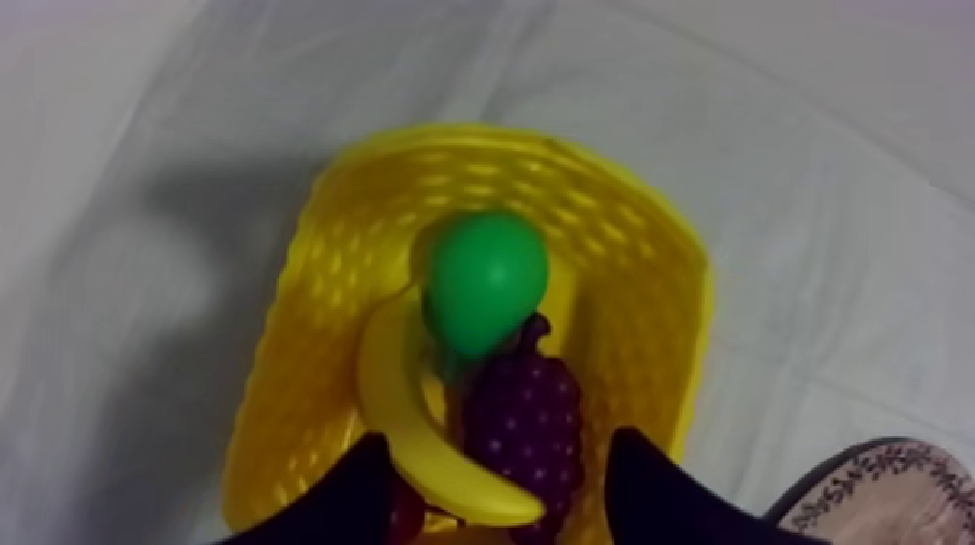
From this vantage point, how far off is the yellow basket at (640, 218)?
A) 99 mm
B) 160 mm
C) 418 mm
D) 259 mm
D)
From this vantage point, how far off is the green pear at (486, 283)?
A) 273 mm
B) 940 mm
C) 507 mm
A)
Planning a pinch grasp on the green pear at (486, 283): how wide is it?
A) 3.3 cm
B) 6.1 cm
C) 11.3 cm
B)
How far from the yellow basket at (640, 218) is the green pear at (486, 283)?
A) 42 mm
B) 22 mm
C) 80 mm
C)
